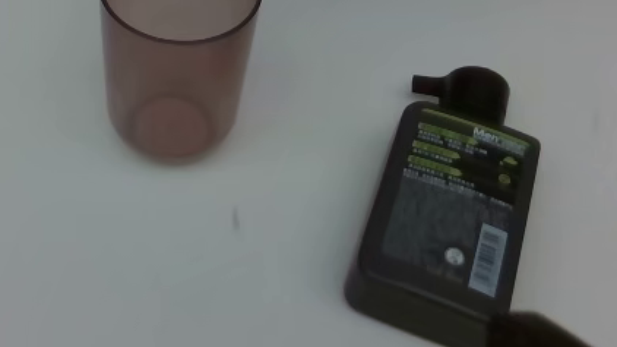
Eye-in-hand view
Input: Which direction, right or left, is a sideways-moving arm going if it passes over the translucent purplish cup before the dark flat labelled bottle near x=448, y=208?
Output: Right
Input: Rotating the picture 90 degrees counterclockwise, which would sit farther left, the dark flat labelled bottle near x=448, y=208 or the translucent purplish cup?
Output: The translucent purplish cup
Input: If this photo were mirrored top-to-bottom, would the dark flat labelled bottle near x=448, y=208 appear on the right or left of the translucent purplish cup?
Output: Right
